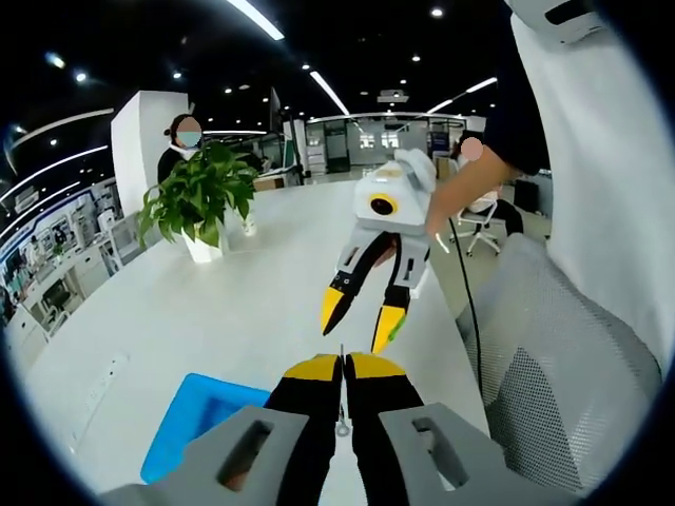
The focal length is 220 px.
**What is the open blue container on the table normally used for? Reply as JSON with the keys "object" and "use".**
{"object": "blue container", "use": "holding or sorting small items"}

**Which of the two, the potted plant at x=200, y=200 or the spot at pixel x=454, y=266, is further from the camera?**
the spot at pixel x=454, y=266

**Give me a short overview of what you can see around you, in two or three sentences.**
I'm at a large white table in a big, brightly lit indoor space with a dark ceiling. A leafy plant in a white pot and a blue container are on the table, and a person's arm on the right is by a second gripper with yellow-tipped fingers. Other people, desks and equipment are visible in the background.

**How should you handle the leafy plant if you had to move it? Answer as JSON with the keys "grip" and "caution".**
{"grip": "hold the pot firmly rather than the leaves or stems", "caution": "keep it upright and move slowly so it doesn't tip or spill"}

